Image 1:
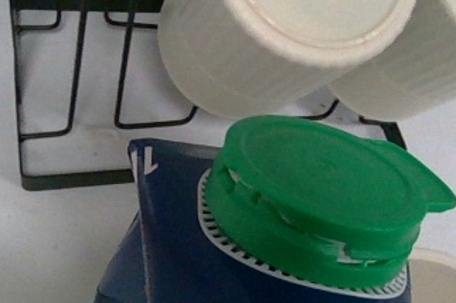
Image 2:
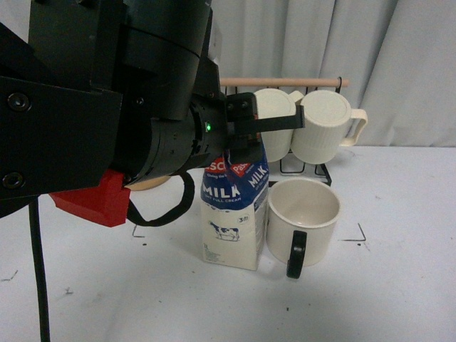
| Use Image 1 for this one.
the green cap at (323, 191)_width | 1.1 in |
